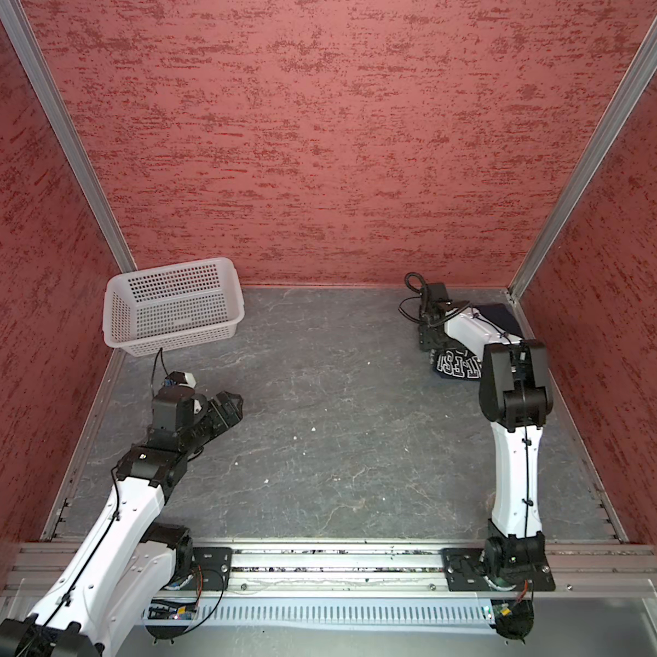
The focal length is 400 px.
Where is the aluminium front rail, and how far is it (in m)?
(288, 570), 0.764 m
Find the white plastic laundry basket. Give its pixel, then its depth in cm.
(150, 310), 116.8 cm
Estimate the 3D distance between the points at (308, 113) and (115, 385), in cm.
81.8
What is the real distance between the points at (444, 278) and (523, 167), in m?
0.38
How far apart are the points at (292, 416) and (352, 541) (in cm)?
29.7
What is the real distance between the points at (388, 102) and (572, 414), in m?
0.89
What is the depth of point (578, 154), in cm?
94.7
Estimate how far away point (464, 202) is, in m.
1.04
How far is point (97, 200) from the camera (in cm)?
101.2
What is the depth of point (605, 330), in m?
0.91
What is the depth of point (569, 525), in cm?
81.7
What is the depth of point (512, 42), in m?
0.77
